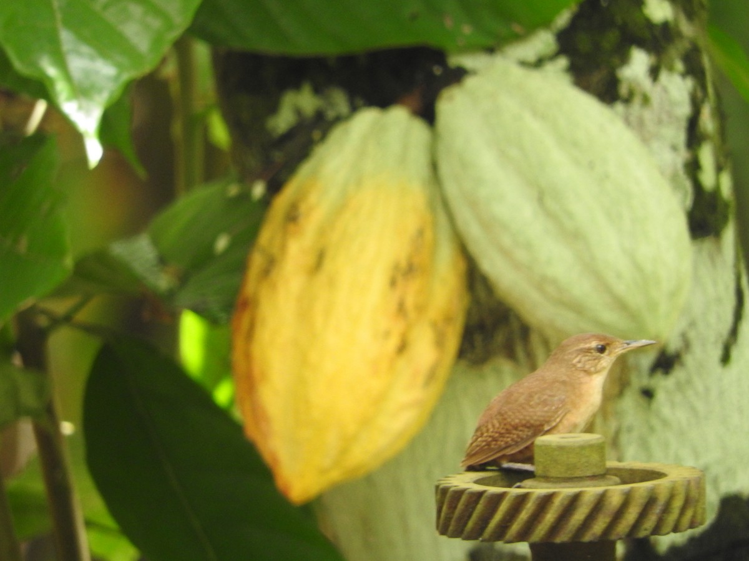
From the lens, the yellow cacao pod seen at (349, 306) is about 654 mm away.
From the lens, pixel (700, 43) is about 690 mm away.
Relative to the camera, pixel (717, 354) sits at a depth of 613 mm.
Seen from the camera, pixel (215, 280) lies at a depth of 834 mm.
